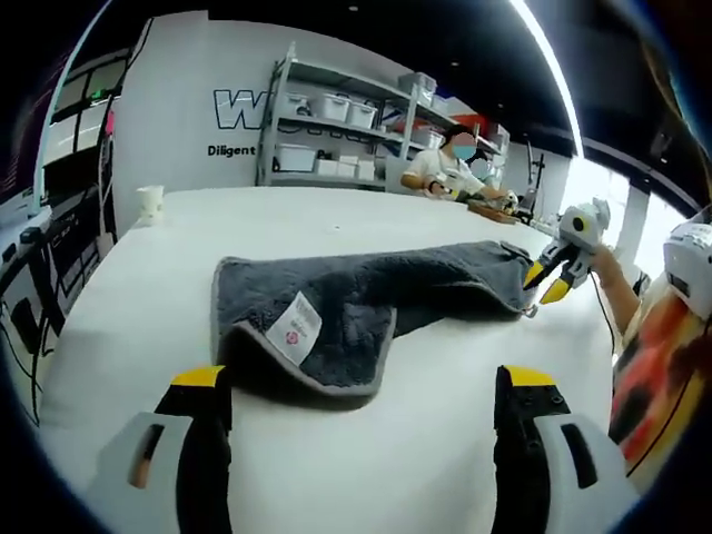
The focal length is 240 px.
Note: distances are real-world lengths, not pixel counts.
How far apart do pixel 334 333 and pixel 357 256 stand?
208 millimetres

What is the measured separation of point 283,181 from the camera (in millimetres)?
2464

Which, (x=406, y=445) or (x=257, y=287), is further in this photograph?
(x=257, y=287)

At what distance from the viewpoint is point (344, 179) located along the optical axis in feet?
8.094

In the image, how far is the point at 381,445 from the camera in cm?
11.7

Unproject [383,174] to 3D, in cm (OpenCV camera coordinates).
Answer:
(29.8, -119.2, 287.2)

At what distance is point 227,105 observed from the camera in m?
1.736

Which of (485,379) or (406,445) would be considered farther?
(485,379)

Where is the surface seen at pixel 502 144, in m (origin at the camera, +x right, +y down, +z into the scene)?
(3.087, -2.659, 3.926)

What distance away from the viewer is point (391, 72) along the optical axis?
2.523 meters

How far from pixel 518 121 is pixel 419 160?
4.442 meters

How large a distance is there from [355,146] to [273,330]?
10.295 ft

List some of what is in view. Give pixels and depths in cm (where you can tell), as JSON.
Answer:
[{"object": "seated person", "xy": [445, 167], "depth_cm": 159.8}, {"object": "white cup", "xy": [148, 205]}, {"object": "white tag", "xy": [294, 327], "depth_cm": 15.8}]

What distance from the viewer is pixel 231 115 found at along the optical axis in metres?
1.824

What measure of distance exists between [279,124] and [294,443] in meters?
2.798

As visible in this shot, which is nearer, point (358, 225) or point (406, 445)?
point (406, 445)

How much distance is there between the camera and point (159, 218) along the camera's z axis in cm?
38.7

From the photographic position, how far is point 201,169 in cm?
191.3
